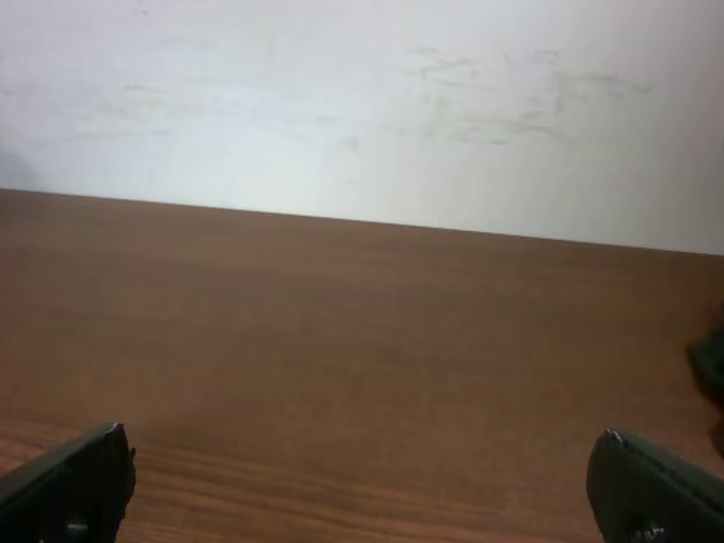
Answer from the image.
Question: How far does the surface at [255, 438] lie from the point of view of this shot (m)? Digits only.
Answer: 0.311

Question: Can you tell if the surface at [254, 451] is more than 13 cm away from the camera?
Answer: Yes.

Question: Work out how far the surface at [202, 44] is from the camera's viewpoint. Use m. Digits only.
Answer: 0.554

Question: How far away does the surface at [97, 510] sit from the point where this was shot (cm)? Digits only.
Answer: 8.3

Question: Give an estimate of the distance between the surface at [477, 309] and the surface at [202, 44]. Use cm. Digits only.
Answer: 42.4

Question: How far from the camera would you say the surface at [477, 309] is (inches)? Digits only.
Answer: 18.1

